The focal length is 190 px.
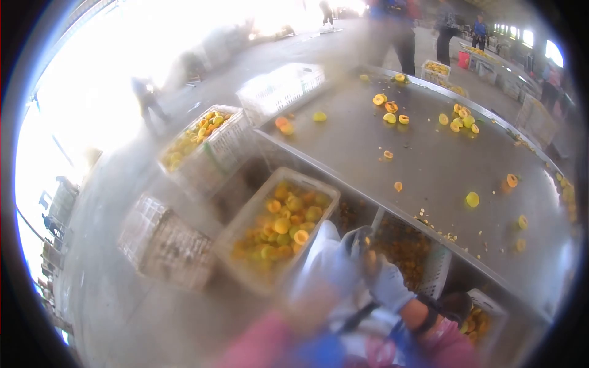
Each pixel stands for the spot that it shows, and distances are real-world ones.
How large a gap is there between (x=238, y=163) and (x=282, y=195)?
1.124 feet

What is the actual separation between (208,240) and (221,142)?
53.4 cm

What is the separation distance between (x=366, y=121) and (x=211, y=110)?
936mm

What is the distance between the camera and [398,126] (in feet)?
2.578

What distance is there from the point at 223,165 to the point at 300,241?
57.7 centimetres

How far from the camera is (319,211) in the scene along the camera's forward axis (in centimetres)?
79.9

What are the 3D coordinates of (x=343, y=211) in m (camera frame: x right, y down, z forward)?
(0.221, 0.156, 1.008)

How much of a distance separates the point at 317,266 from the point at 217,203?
0.810 meters

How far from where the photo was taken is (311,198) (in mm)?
868

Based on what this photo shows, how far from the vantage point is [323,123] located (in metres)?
0.887

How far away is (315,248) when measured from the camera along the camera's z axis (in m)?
0.521

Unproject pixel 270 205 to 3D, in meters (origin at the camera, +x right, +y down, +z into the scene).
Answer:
(-0.148, 0.108, 0.862)

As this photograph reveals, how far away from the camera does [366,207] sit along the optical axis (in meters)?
1.023

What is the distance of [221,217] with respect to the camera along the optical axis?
1.171 m

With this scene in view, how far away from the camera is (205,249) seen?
88.8 cm

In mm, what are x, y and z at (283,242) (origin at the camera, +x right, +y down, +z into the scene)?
(-83, 251, 754)

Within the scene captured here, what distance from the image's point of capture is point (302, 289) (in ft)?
1.550

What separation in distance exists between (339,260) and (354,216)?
0.689m
